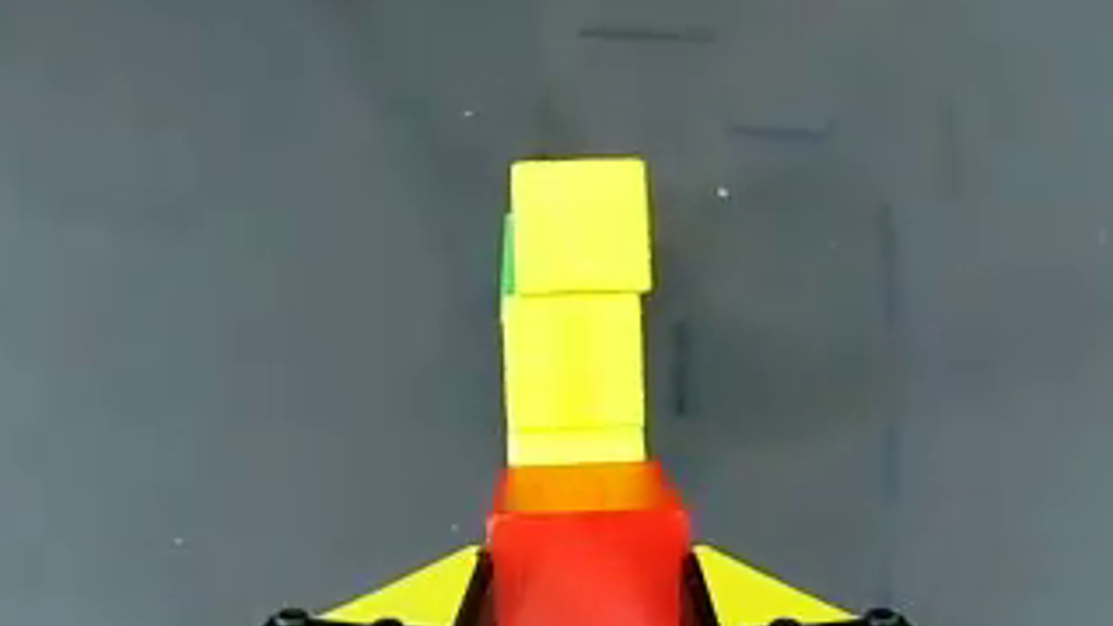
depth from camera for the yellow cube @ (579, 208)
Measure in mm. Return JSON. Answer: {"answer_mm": 166}
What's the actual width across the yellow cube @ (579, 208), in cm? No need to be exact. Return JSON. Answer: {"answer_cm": 3}
